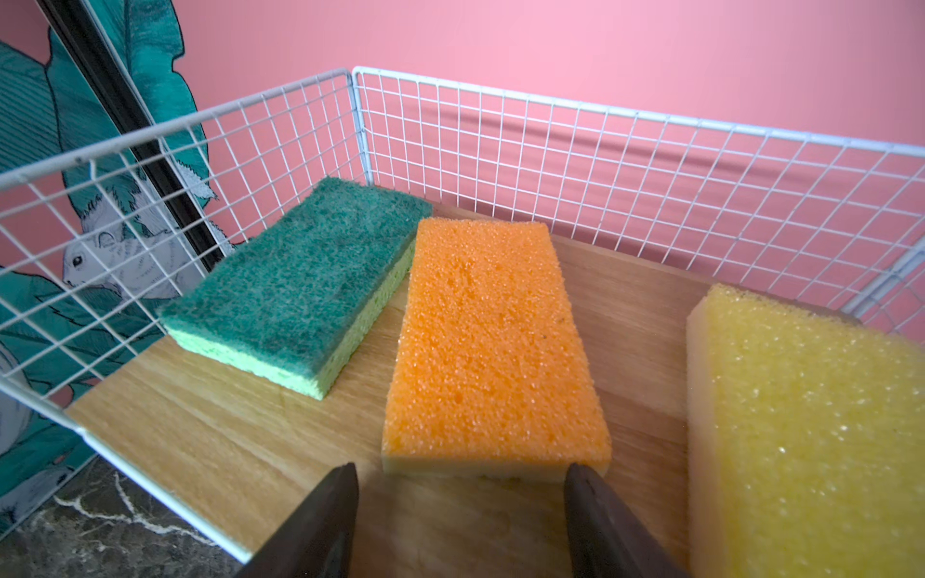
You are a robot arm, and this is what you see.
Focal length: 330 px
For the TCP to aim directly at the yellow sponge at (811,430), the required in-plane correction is 10.5 cm right and 1.2 cm up.
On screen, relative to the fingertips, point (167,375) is higher.
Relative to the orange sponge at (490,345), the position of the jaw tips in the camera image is lower.
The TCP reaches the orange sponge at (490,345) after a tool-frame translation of 1.2 cm right, 2.3 cm up and 3.3 cm forward.
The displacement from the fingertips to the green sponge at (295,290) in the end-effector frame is 6.6 cm left, 3.0 cm up and 6.0 cm forward.
